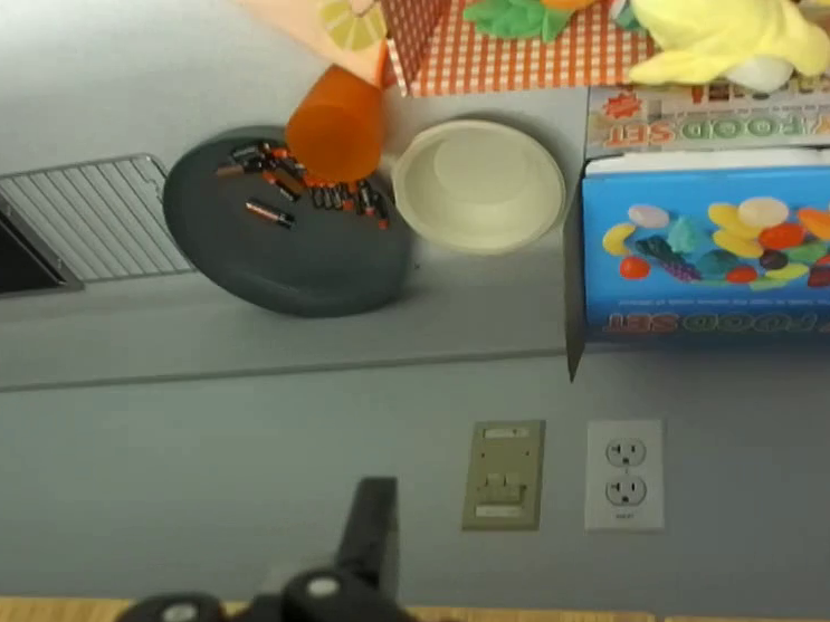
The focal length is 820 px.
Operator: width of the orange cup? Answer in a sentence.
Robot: It's about 7 centimetres across.
